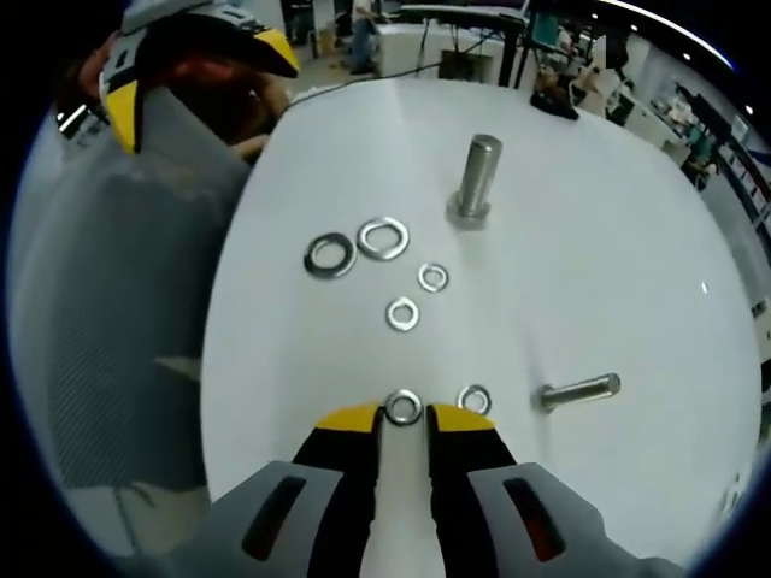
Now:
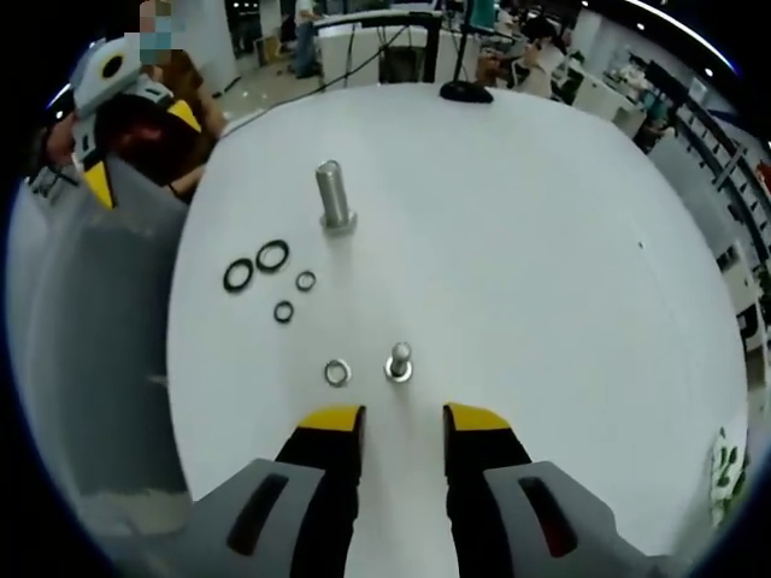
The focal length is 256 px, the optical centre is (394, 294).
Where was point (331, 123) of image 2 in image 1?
[428, 107]
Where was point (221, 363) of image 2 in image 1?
[291, 371]
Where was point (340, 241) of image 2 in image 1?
[469, 234]
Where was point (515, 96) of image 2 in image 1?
[592, 119]
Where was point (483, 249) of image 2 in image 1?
[605, 272]
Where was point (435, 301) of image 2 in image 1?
[572, 322]
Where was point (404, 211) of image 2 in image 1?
[531, 214]
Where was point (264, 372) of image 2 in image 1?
[363, 393]
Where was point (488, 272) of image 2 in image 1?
[611, 297]
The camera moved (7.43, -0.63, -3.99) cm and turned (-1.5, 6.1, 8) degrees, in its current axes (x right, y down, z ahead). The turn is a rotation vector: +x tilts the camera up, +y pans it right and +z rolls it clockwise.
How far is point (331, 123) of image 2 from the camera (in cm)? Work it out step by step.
In image 1: (428, 107)
Lens distortion: too large to triangulate
Depth ≈ 31.4 cm
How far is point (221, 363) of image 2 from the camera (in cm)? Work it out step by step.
In image 1: (291, 371)
Lens distortion: too large to triangulate
Depth ≈ 16.7 cm
